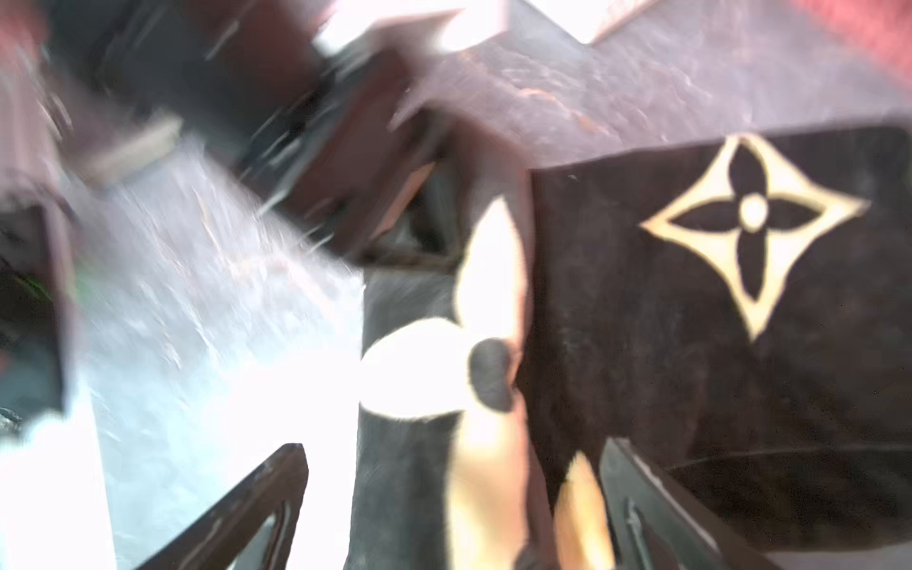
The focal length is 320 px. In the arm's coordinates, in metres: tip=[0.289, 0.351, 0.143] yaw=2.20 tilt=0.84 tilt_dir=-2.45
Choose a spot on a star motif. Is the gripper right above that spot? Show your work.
Star motif: pixel (754, 213)
Going straight down, the gripper lands at: (459, 449)
Error right in the picture ≈ 0.212 m
Error up in the picture ≈ 0.141 m
Picture right, in the arm's axes = (cos(yaw), sin(yaw)) = (cos(2.20), sin(2.20)) = (-0.589, 0.808)
Picture up, in the arm's axes = (-sin(yaw), cos(yaw)) = (-0.808, -0.589)
Move = error right · picture right + error up · picture up = 0.212 · (-0.589, 0.808) + 0.141 · (-0.808, -0.589) = (-0.239, 0.088) m
Target = tip + move = (0.289, 0.351) + (-0.239, 0.088) = (0.050, 0.439) m
Distance to move = √((-0.239)² + 0.088²) = 0.255 m
Lined up (within 0.02 m)? 0.255 ≥ 0.02, so no
